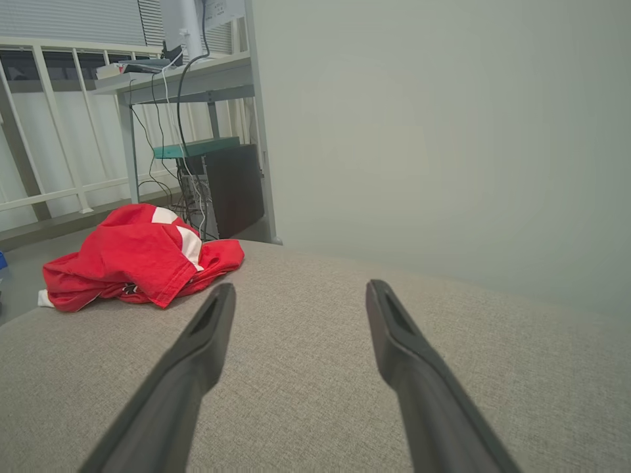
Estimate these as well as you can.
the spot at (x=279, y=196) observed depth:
0.957 metres
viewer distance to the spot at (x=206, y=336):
0.080 metres
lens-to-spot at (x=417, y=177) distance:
0.714 metres
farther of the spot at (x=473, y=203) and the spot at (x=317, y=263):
The spot at (x=473, y=203)
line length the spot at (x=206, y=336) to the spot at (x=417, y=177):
0.695 metres
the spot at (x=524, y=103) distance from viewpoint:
0.577 metres
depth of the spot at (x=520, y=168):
0.606 metres
